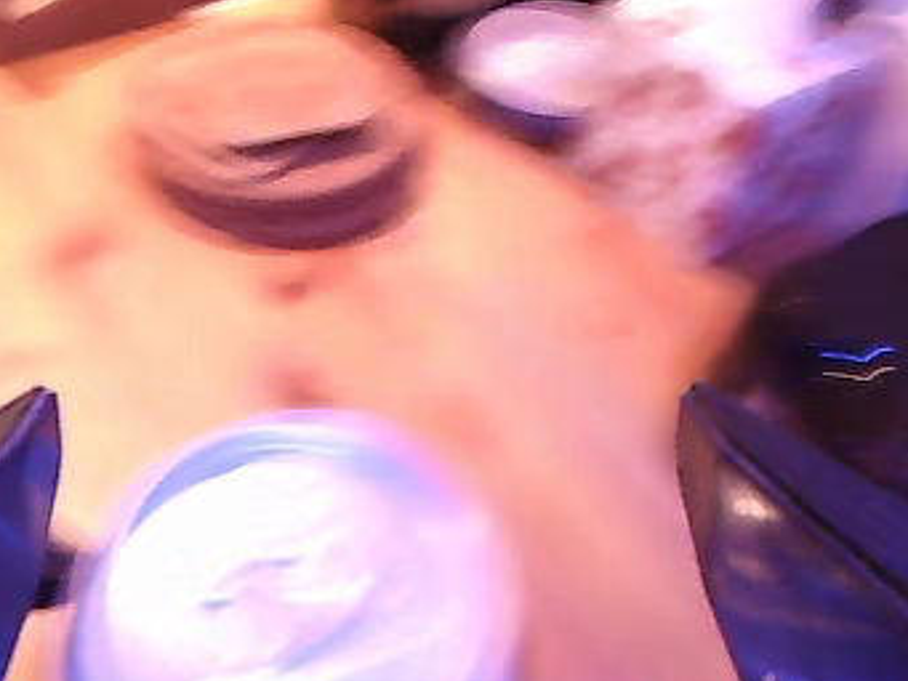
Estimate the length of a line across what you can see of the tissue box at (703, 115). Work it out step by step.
Physical span ≈ 15.5 cm
Endpoints: (602, 76), (848, 171)
Apparent span = √((848 - 602)² + (171 - 76)²) = 264 px
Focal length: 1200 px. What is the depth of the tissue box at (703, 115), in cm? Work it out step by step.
Distance from the camera = focal length · physical span / apparent span = 1200 · 15.5 / 264 = 70.5 cm
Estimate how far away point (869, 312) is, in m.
0.52
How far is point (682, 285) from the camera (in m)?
0.69
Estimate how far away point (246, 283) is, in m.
0.67
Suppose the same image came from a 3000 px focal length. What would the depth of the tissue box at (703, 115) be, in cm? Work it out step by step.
Distance from the camera = focal length · physical span / apparent span = 3000 · 15.5 / 264 = 176.1 cm
